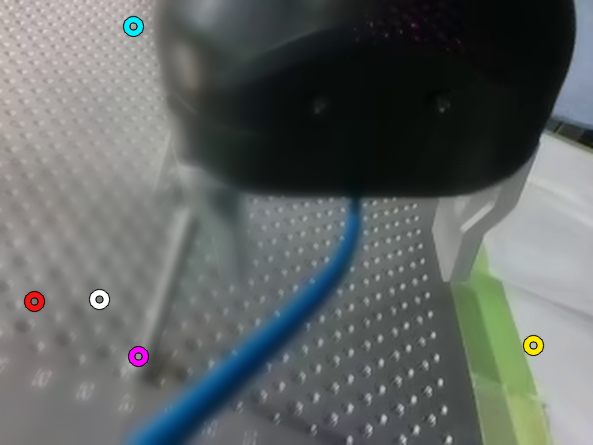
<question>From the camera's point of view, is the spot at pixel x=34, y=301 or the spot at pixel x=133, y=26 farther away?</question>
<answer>The spot at pixel x=133, y=26.</answer>
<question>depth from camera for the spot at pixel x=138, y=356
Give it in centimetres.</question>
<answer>27.6 centimetres.</answer>
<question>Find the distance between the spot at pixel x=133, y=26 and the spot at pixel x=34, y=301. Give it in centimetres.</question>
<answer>38.7 centimetres.</answer>
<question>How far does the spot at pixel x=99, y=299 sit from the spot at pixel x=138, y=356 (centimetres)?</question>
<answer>4.6 centimetres.</answer>
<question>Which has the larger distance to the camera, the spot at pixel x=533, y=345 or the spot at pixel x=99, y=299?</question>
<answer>The spot at pixel x=533, y=345.</answer>
